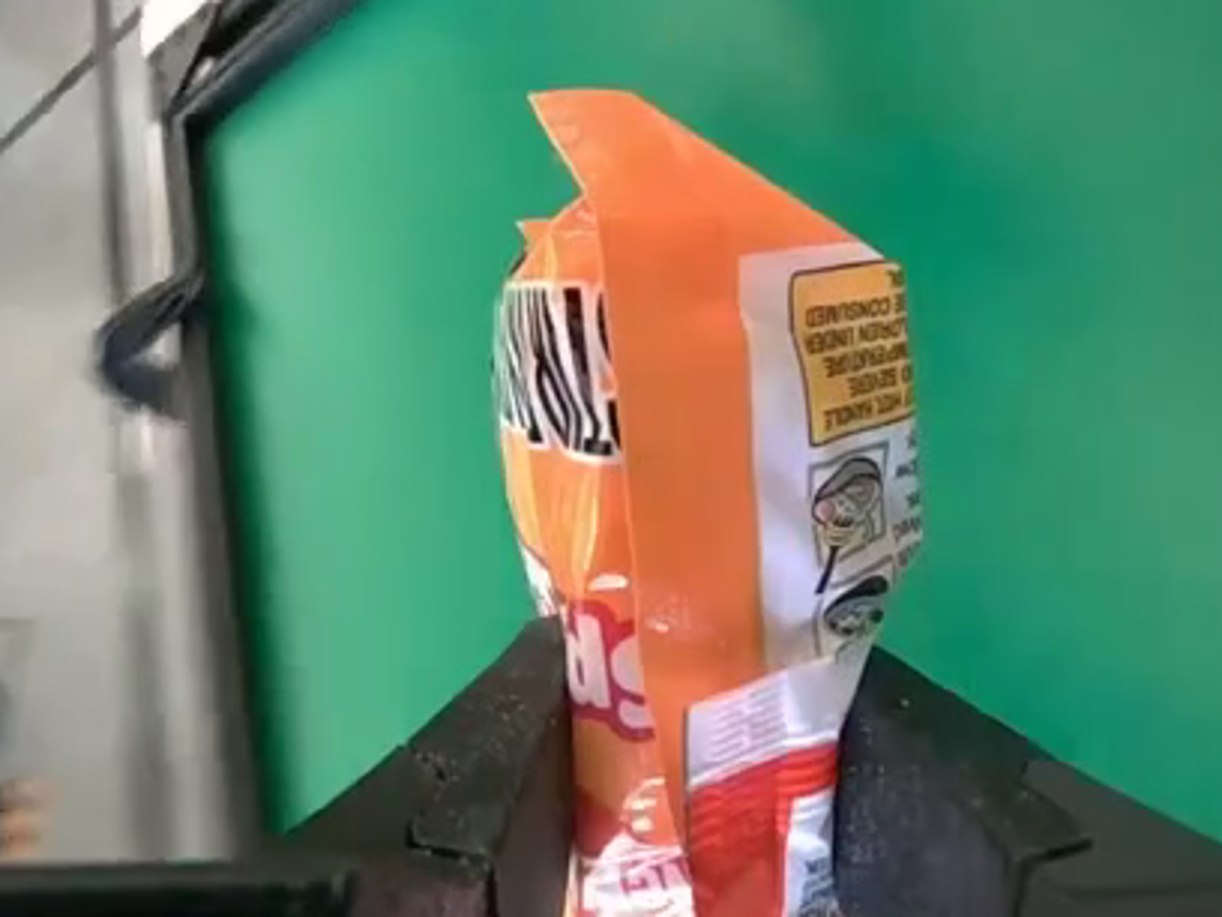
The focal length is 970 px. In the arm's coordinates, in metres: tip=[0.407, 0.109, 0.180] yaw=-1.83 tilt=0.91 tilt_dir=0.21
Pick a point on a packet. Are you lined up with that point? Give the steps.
Packet: at (684, 546)
Spot straight below the gripper: (694, 664)
Offset right in the picture ~ 0.013 m
Offset up in the picture ~ 0.001 m
Picture right, in the arm's axes = (cos(yaw), sin(yaw)) = (cos(-1.83), sin(-1.83)) = (-0.256, -0.967)
Picture up, in the arm's axes = (-sin(yaw), cos(yaw)) = (0.967, -0.256)
Move = offset right * picture right + offset up * picture up = 0.013 * (-0.256, -0.967) + 0.001 * (0.967, -0.256) = (-0.002, -0.013) m
Target = tip + move = (0.407, 0.109) + (-0.002, -0.013) = (0.405, 0.096) m
Distance to move = sqrt((-0.002)**2 + (-0.013)**2) = 0.013 m
Lined up (within 0.02 m)? 0.013 < 0.02, so yes
